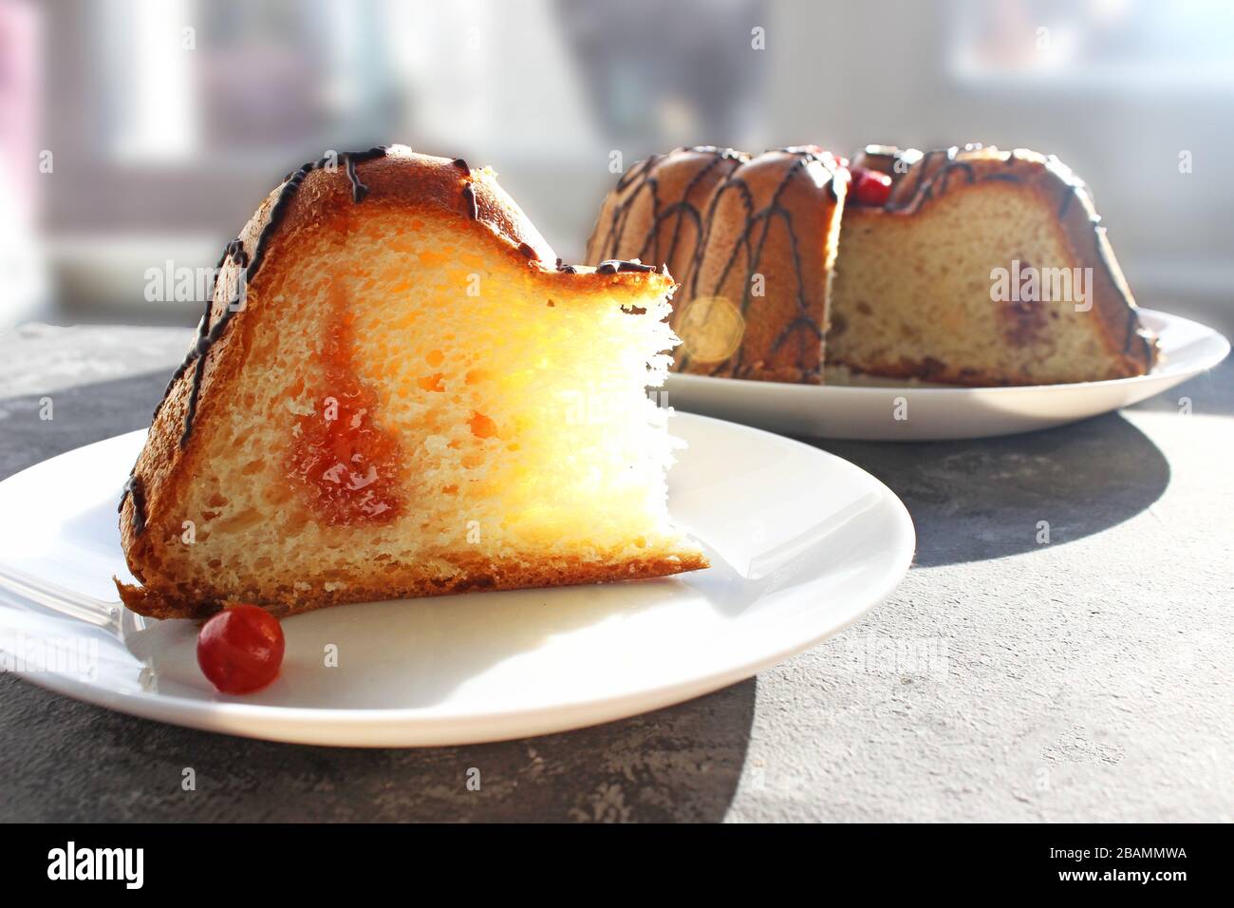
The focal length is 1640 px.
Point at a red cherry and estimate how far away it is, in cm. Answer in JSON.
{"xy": [241, 649], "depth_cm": 25.6}
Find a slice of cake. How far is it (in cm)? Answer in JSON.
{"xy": [403, 407], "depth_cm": 30.4}
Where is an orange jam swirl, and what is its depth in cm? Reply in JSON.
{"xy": [345, 444], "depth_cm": 30.0}
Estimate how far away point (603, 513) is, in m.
0.312
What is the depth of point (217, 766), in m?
0.245
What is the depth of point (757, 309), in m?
0.455
